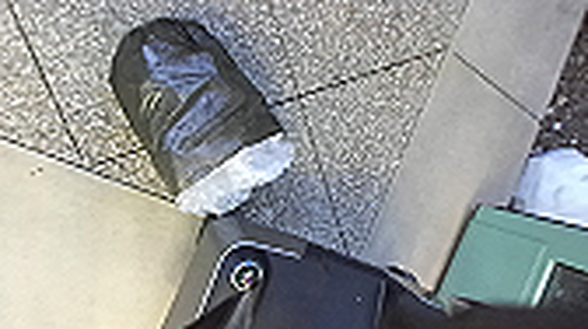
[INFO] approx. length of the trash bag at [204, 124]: 424 millimetres.
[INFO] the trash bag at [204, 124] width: 245 millimetres.
